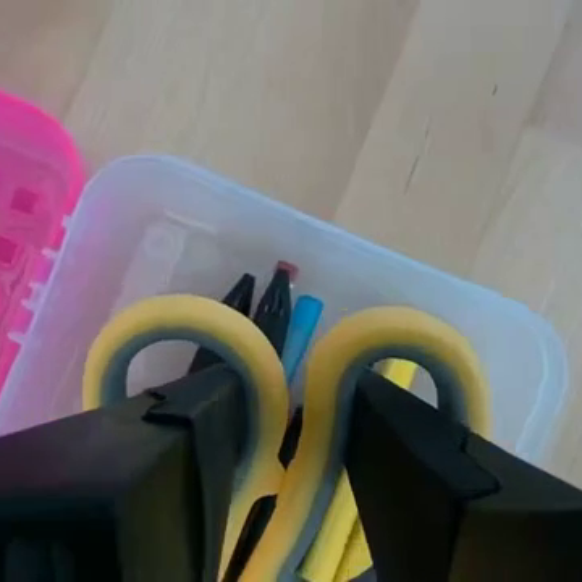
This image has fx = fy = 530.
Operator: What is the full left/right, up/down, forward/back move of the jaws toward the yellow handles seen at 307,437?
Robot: 0.2 in right / 0.1 in down / 0.5 in back
